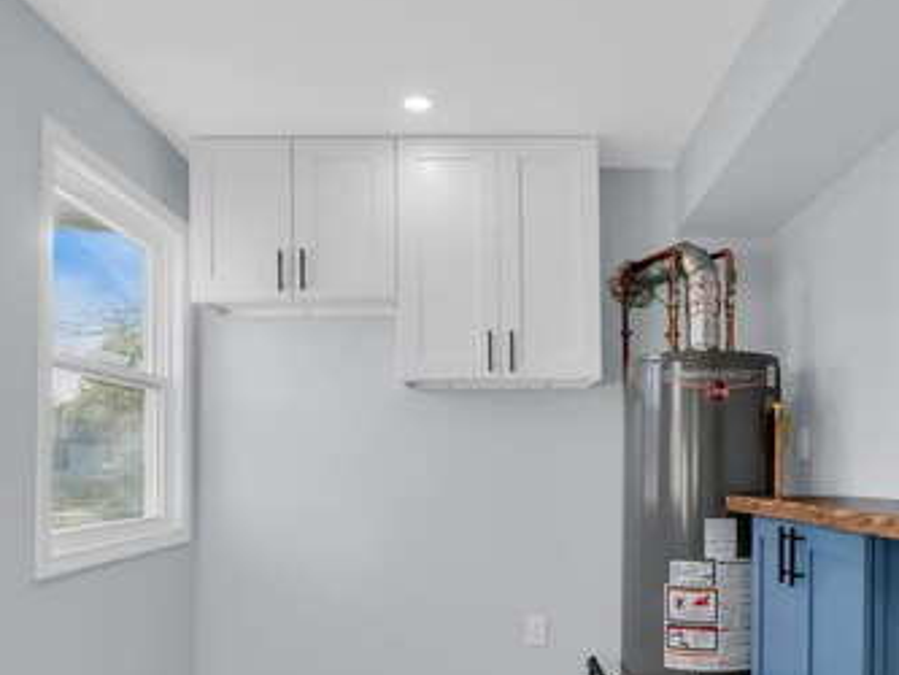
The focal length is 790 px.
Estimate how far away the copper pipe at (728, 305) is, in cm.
277.7
